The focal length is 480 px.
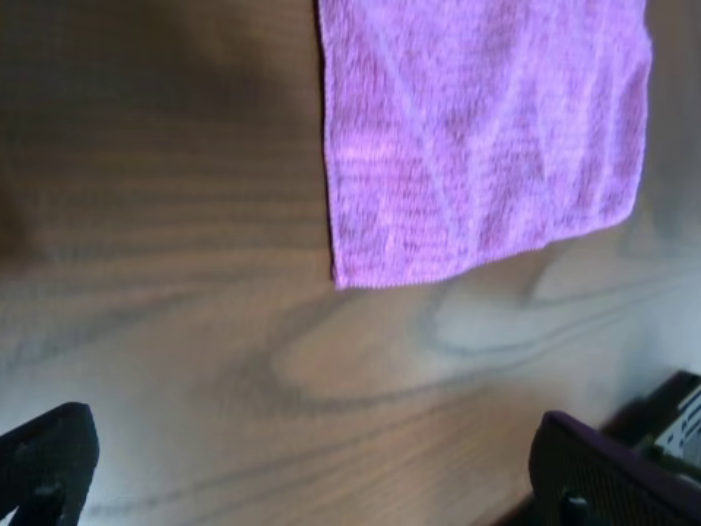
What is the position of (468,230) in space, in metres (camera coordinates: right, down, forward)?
(0.056, -0.016, 0.236)

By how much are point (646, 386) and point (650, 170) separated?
21.7 centimetres

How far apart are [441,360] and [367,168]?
11.4cm

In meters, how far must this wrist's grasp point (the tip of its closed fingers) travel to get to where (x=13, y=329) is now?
0.088

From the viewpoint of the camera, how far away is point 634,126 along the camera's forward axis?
337 mm

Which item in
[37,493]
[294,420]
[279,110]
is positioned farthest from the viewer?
[294,420]

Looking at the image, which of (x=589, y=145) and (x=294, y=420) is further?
(x=589, y=145)

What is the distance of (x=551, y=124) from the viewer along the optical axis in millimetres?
281

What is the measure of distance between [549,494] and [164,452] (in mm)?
121

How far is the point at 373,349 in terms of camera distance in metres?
0.216

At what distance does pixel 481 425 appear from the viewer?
290 millimetres

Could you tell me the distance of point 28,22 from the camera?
113 mm

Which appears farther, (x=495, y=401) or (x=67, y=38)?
(x=495, y=401)

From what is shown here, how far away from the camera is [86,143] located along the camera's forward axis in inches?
4.95

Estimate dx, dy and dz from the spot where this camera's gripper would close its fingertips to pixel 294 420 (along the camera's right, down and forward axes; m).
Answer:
(-0.014, 0.030, 0.097)

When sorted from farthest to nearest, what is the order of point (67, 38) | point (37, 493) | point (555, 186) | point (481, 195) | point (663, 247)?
point (663, 247) → point (555, 186) → point (481, 195) → point (67, 38) → point (37, 493)

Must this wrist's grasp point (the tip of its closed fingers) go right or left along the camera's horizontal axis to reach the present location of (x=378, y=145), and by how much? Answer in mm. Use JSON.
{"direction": "right", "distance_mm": 20}

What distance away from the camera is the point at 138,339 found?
0.144 m

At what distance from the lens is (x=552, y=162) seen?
0.287 meters

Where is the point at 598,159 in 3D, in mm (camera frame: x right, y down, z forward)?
(158, -66, 317)

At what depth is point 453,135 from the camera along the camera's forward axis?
0.220 meters

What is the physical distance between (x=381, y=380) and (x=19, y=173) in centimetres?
16.7

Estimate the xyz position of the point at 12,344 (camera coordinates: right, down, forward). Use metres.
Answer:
(-0.092, 0.022, 0.121)

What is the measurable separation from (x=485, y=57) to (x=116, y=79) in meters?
0.170

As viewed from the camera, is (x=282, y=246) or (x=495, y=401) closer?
(x=282, y=246)

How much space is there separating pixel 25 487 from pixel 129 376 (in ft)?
0.250

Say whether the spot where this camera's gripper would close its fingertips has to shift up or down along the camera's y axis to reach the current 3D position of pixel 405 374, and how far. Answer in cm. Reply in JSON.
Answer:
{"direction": "down", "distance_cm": 2.0}
